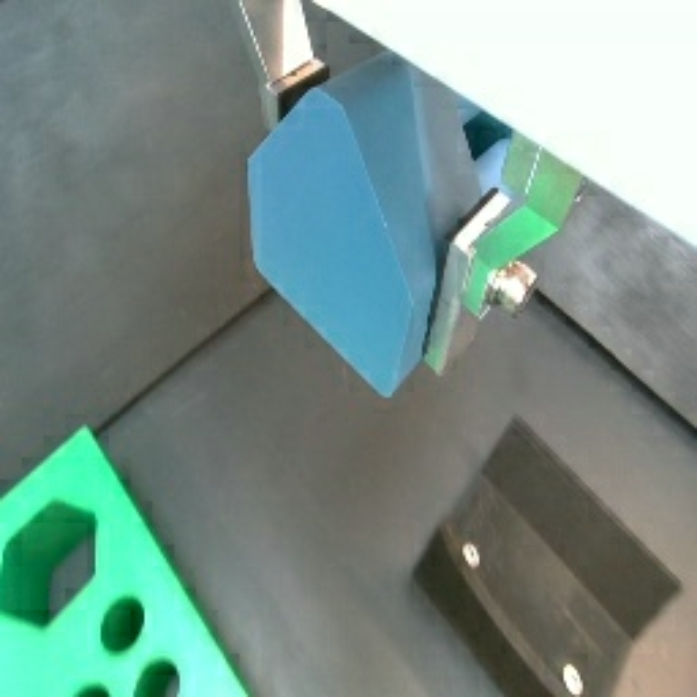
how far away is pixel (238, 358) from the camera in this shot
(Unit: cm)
35.3 cm.
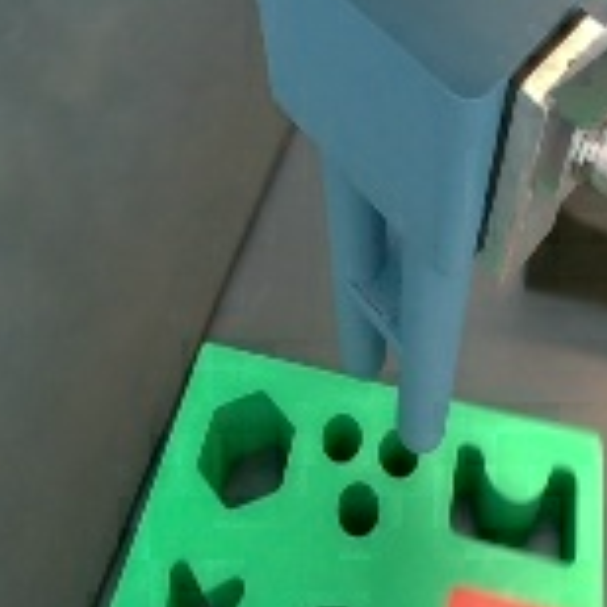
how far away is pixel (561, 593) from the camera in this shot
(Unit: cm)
28.8 cm.
